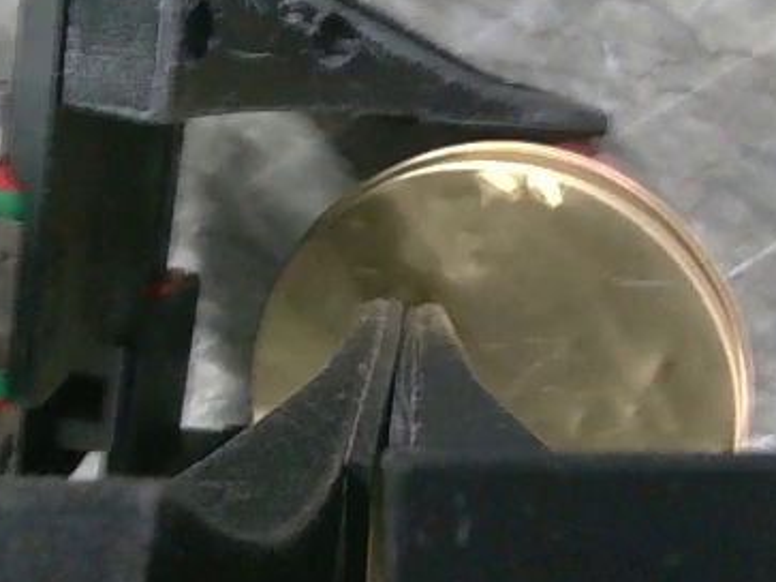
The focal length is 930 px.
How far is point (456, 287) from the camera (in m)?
0.149
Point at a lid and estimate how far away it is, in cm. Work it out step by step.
Location: (571, 298)
Opposite edges: (287, 265), (739, 320)
Size in pixels = √((739 - 287)² + (320 - 265)²) = 455 px
Physical size ≈ 7.3 cm
Depth = focal length · physical size / size in pixels = 930 · 7.3 / 455 = 14.9 cm
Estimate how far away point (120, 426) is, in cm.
16.8
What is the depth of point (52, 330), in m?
0.118
